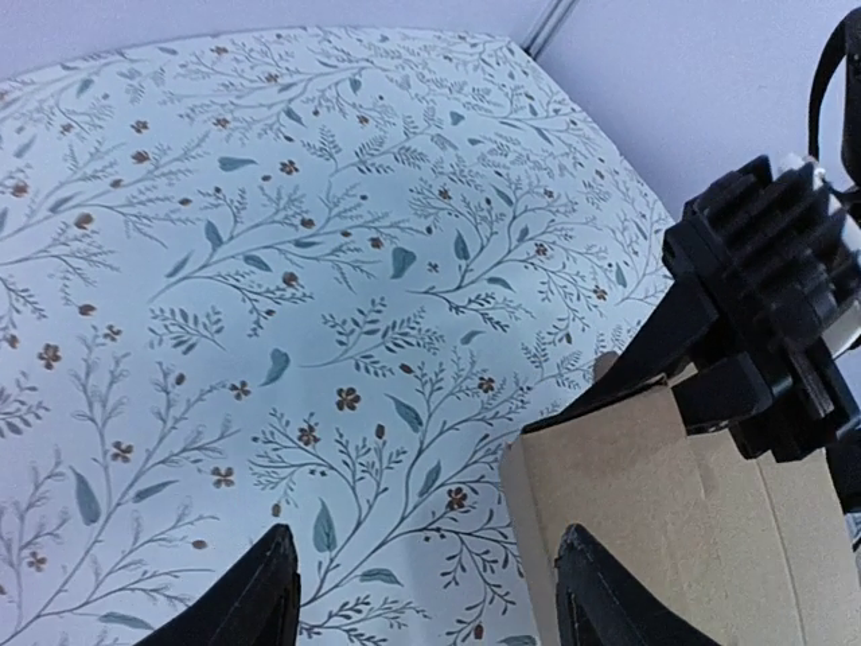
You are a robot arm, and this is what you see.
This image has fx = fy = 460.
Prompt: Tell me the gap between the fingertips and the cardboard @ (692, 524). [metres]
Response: 0.08

